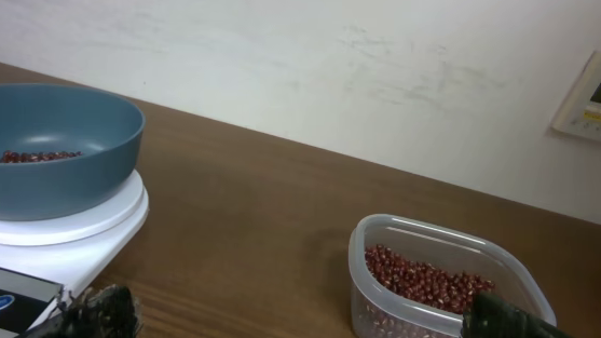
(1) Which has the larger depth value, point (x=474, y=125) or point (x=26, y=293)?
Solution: point (x=474, y=125)
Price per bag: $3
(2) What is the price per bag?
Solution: The price per bag is $3.
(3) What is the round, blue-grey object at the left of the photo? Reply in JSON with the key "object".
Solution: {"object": "bowl"}
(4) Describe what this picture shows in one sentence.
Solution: A clear plastic container of dark red beans sits on a brown wooden surface, with a blue-grey bowl holding more of them on a white scale to the left.
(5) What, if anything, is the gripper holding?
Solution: The gripper does not appear to be holding anything.
